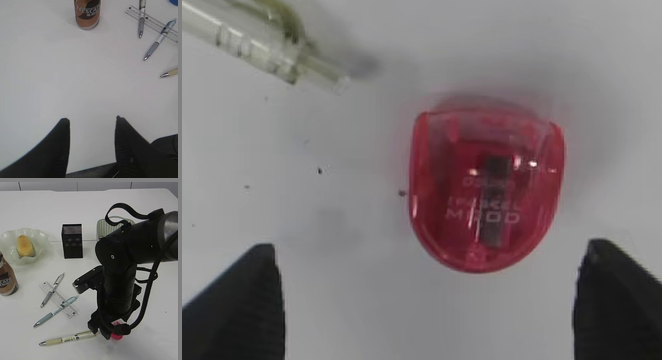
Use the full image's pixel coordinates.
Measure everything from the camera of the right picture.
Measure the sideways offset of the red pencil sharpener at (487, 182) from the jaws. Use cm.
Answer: Right: 1.5 centimetres
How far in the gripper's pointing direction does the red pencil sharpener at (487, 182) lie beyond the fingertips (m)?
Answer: Around 0.026 metres
